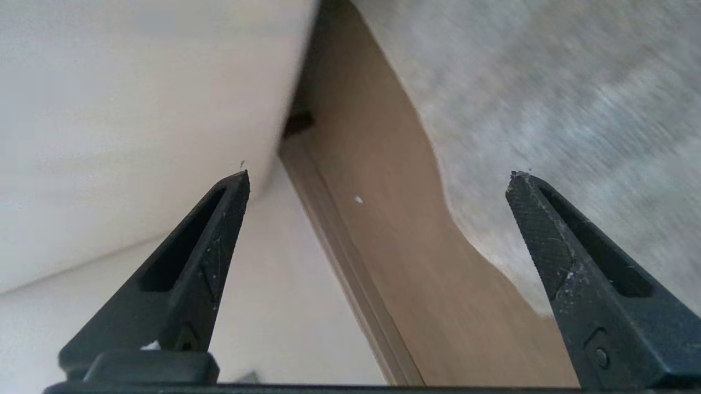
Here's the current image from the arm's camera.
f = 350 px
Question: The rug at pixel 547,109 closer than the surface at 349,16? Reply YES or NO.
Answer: YES.

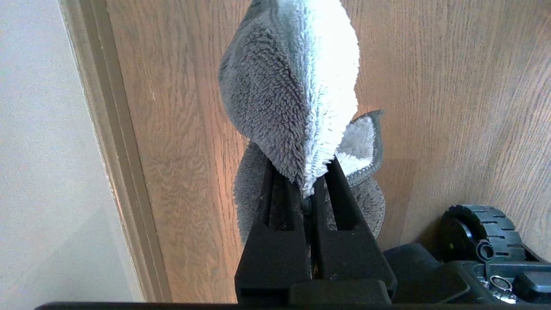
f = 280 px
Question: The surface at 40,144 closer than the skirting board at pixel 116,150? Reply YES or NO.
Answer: YES.

